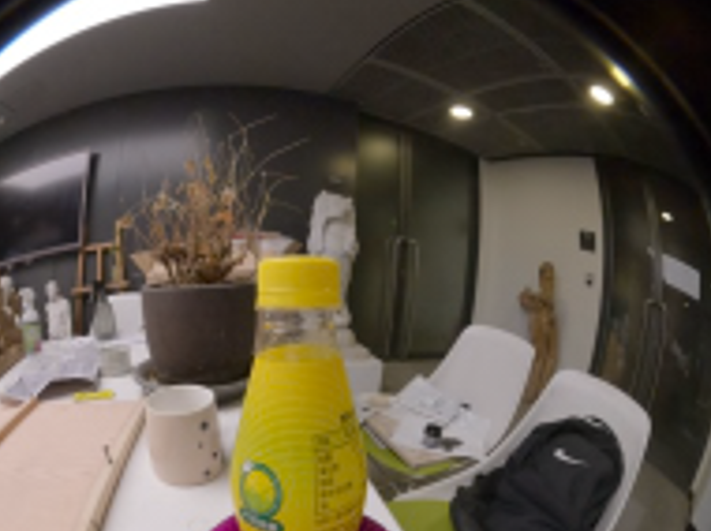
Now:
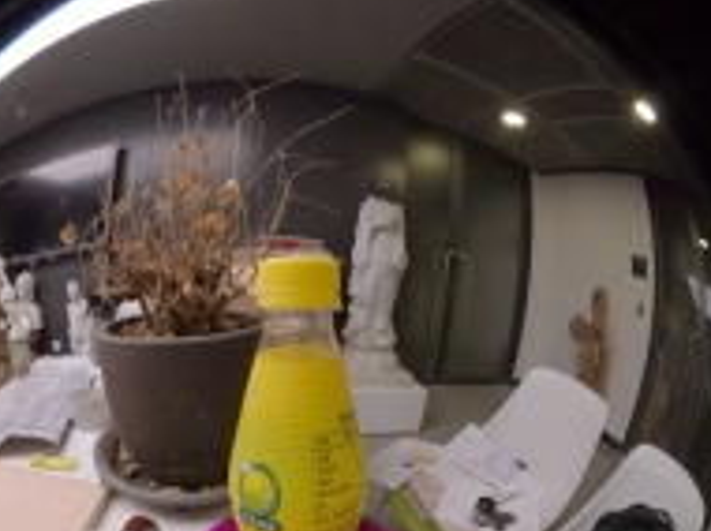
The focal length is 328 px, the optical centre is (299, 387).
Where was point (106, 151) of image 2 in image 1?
[79, 158]
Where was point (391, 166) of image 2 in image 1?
[342, 161]
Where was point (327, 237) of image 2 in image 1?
[283, 228]
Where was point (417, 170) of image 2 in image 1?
[367, 163]
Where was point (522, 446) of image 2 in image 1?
[464, 390]
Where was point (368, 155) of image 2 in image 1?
[321, 152]
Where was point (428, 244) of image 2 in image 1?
[378, 232]
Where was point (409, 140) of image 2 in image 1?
[360, 136]
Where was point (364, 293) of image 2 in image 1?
hidden
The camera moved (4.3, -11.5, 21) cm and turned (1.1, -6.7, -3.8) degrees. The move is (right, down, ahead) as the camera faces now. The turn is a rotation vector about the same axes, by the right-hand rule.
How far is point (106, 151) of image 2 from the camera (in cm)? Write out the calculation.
Match in image 1: (79, 158)
Lens distortion: too large to triangulate
Depth ~ 166.0 cm
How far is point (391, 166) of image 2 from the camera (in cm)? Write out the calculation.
Match in image 1: (342, 161)
Lens distortion: too large to triangulate
Depth ~ 226.4 cm
